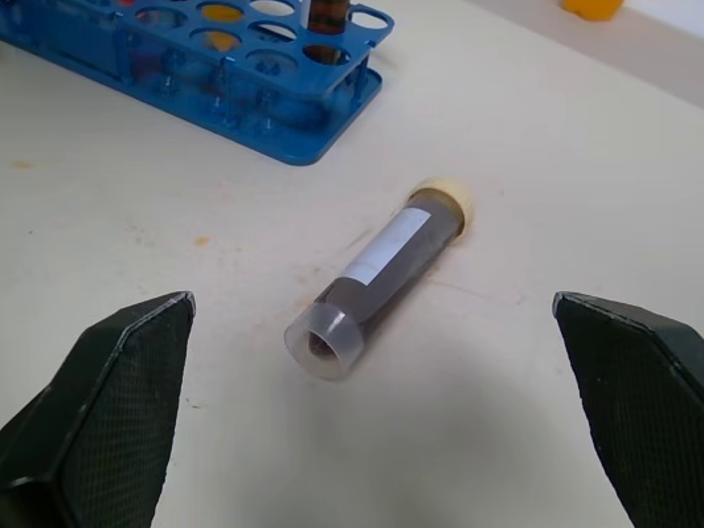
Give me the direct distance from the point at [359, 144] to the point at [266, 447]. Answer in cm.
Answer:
Somewhere around 20.3 cm.
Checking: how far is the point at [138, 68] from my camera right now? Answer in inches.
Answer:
12.0 in from the camera.
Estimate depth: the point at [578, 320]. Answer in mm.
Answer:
I'd say 93 mm.
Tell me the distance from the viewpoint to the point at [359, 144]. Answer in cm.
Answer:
The depth is 32.1 cm.
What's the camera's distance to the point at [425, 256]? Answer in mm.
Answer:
228 mm or so.
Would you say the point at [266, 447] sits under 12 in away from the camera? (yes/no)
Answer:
yes
